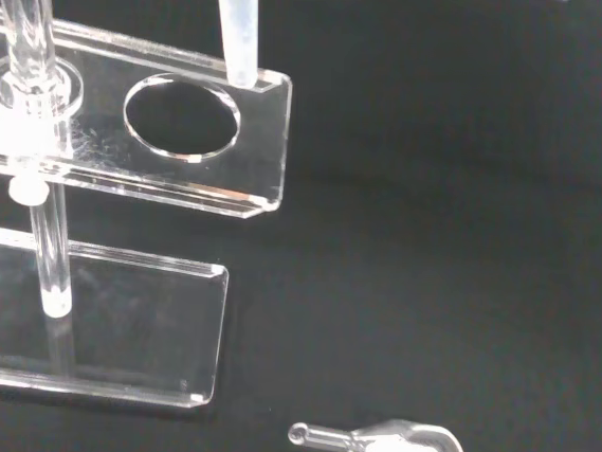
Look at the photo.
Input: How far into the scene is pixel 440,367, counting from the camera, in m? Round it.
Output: 0.44 m
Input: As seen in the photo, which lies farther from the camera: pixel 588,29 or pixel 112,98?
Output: pixel 588,29
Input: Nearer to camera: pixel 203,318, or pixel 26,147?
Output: pixel 26,147
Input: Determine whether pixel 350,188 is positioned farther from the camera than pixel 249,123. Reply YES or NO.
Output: YES
